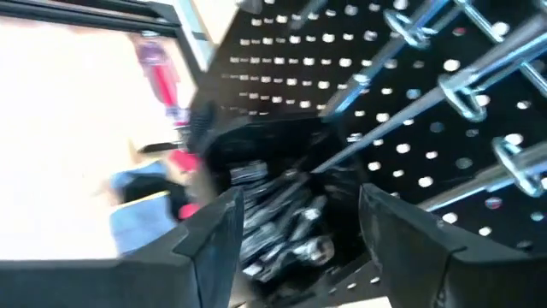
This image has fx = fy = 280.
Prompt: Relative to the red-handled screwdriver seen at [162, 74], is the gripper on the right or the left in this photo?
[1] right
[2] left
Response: 1

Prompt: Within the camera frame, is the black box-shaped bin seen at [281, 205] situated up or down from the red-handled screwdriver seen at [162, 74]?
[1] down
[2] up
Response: 1

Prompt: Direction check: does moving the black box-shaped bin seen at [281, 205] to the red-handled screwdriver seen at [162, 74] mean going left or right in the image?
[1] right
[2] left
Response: 2

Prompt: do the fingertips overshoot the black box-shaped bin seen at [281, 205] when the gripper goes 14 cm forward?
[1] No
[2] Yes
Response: 2

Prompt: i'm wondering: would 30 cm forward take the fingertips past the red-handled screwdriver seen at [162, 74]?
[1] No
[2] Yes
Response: 2

